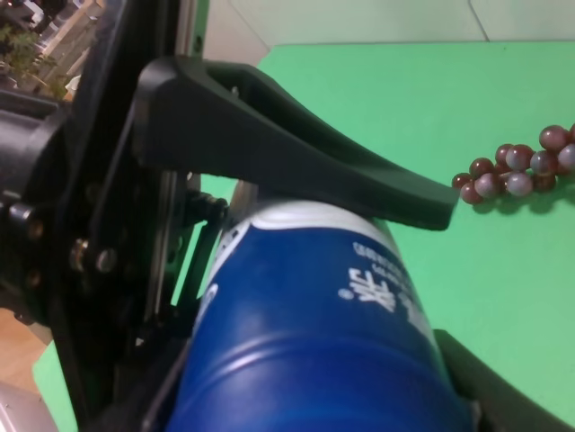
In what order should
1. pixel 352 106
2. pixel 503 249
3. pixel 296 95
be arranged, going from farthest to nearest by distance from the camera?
pixel 296 95
pixel 352 106
pixel 503 249

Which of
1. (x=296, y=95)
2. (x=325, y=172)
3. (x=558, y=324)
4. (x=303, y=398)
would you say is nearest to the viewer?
(x=303, y=398)

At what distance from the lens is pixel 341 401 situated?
73 mm

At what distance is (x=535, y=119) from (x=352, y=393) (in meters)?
0.469

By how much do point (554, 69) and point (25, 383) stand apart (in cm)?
231.0

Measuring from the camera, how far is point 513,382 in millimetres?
370

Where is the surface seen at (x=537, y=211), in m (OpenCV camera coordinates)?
(0.192, -0.004, 0.428)

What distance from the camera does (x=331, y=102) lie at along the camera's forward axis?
67.8cm

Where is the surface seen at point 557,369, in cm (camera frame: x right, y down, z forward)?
(17.4, 9.9, 35.9)

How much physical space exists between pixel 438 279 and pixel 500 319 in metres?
0.062

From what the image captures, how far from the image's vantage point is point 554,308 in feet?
1.251

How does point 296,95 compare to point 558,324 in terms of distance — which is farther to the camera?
point 296,95

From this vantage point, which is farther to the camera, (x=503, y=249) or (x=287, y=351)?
(x=503, y=249)

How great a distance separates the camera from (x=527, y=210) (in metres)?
0.433

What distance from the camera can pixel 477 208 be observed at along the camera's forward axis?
46.1 centimetres

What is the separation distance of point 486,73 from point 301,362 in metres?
0.532

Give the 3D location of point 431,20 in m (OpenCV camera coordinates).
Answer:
(0.153, -0.210, 0.592)

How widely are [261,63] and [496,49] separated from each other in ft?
1.270

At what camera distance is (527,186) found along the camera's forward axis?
417mm

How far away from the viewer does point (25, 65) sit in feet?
12.146

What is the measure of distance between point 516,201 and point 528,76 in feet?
0.473

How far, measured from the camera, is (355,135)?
615mm

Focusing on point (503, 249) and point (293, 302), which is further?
point (503, 249)
